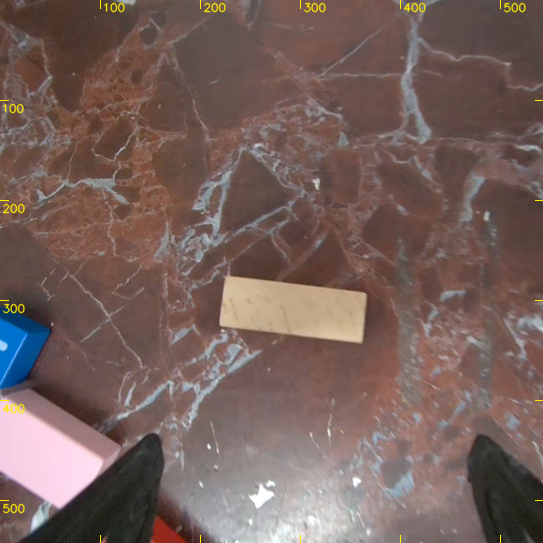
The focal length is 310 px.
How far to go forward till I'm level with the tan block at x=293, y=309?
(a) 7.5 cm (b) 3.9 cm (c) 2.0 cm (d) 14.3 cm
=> (a) 7.5 cm
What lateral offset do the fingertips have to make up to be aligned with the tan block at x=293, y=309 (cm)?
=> 0.8 cm left
